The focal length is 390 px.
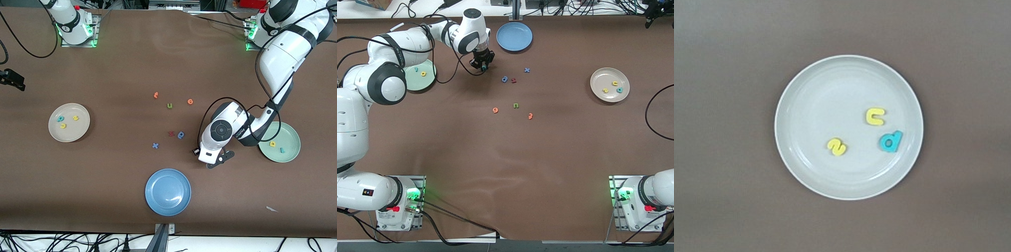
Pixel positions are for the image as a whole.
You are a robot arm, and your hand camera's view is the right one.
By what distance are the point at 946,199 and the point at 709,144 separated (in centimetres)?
34.8

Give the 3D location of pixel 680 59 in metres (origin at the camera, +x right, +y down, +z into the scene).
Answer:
(-0.218, -0.091, 0.543)

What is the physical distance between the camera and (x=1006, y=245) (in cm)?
55.3

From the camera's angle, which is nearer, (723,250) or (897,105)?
(897,105)

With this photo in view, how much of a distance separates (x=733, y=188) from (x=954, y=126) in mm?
329

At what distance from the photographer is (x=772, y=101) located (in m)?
0.543

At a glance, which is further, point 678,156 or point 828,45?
point 678,156

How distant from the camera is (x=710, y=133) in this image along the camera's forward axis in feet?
1.838

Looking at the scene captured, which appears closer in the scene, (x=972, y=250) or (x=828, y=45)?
(x=828, y=45)

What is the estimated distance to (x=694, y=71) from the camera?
21.47 inches

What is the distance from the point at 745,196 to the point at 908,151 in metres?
0.246

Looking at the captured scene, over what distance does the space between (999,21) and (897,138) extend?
0.207 m

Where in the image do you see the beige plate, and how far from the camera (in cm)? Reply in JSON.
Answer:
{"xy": [817, 100], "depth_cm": 53.3}

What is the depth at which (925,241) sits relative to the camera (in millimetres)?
563

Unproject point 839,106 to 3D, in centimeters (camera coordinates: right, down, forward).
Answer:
(-0.2, -2.7, 53.2)

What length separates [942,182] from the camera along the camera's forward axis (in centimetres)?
54.4

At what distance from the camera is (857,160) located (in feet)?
1.788

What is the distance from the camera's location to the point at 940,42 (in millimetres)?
508
